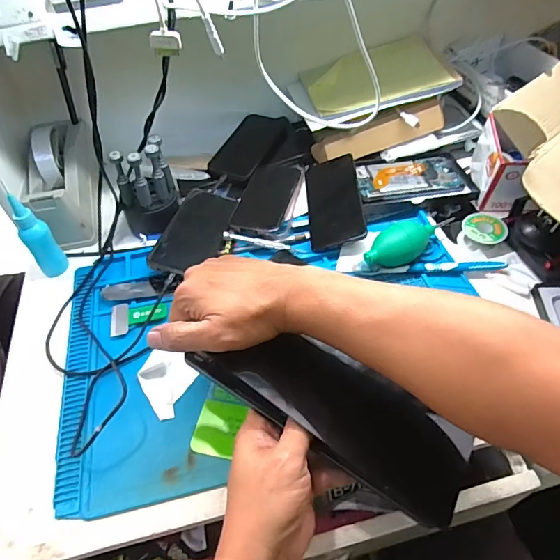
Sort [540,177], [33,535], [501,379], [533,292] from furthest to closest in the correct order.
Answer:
[533,292] → [540,177] → [33,535] → [501,379]

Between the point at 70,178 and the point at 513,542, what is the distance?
28.86 inches

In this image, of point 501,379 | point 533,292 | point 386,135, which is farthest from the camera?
point 386,135

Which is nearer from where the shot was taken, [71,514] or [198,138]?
[71,514]

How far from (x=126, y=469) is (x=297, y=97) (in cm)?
59.7

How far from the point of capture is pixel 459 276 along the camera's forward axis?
535mm

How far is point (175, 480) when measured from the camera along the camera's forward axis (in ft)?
1.31

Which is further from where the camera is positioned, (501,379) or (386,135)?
(386,135)

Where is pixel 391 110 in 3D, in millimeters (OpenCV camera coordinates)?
(171, -260, 662)

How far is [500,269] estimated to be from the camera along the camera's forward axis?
1.777 feet

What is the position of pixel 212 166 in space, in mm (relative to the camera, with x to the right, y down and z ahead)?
(-107, -179, 679)

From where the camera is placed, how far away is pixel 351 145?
668 mm

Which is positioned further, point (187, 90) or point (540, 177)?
point (187, 90)

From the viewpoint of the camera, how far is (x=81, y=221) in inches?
22.84

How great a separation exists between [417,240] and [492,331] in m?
0.25

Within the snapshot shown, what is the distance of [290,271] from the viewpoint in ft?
1.20

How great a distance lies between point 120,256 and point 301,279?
1.051ft

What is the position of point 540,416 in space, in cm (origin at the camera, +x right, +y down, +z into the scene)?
(15.9, 8.3, 26.3)

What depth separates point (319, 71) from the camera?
70.3 cm

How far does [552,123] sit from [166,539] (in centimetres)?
63.1

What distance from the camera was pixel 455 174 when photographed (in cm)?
63.4

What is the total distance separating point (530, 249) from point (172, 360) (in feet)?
1.46

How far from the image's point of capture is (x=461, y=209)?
2.038 feet
